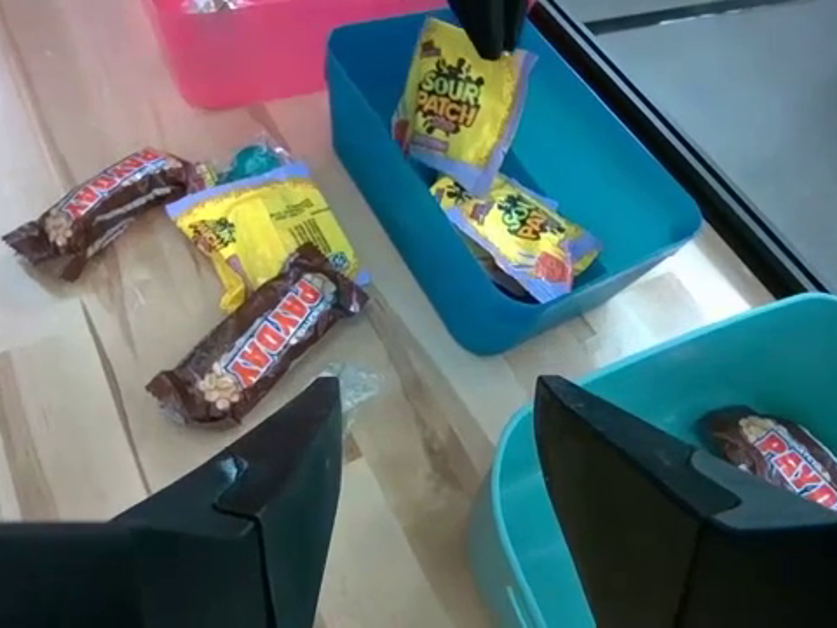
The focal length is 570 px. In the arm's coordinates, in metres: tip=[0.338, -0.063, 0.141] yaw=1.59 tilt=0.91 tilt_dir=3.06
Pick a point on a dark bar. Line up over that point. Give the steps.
Dark bar: pixel (761, 457)
Spot straight below the gripper: (377, 543)
Error right in the image ≈ 0.174 m
Error up in the image ≈ 0.038 m
Image right, in the arm's axes = (cos(yaw), sin(yaw)) = (cos(1.59), sin(1.59)) = (-0.019, 1.000)
Image up, in the arm's axes = (-sin(yaw), cos(yaw)) = (-1.000, -0.019)
Move = error right × image right + error up × image up = 0.174 × (-0.019, 1.000) + 0.038 × (-1.000, -0.019) = (-0.041, 0.173) m
Goal = tip + move = (0.338, -0.063) + (-0.041, 0.173) = (0.297, 0.110) m
Length of the move = √((-0.041)² + 0.173²) = 0.178 m
Lined up to begin with (within 0.02 m)? 0.178 ≥ 0.02, so no
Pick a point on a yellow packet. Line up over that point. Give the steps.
Yellow packet: pixel (265, 222)
Spot straight below the gripper: (377, 543)
Error right in the image ≈ -0.063 m
Error up in the image ≈ 0.148 m
Image right, in the arm's axes = (cos(yaw), sin(yaw)) = (cos(1.59), sin(1.59)) = (-0.019, 1.000)
Image up, in the arm's axes = (-sin(yaw), cos(yaw)) = (-1.000, -0.019)
Move = error right × image right + error up × image up = -0.063 × (-0.019, 1.000) + 0.148 × (-1.000, -0.019) = (-0.147, -0.066) m
Goal = tip + move = (0.338, -0.063) + (-0.147, -0.066) = (0.191, -0.129) m
Length of the move = √((-0.147)² + (-0.066)²) = 0.161 m
Lined up to begin with (within 0.02 m)? 0.161 ≥ 0.02, so no
